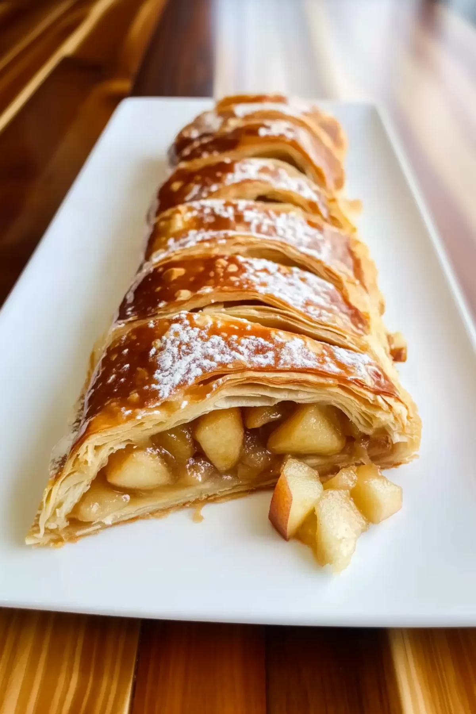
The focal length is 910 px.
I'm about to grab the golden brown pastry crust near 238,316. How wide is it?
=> The true width of the golden brown pastry crust near 238,316 is 9.8 centimetres.
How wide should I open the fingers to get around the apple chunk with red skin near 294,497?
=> The estimated width of the apple chunk with red skin near 294,497 is 1.2 centimetres.
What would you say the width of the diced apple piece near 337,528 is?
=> Side to side, the width of the diced apple piece near 337,528 is about 1.3 centimetres.
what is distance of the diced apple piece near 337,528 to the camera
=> From the lens, the diced apple piece near 337,528 is about 25.0 centimetres away.
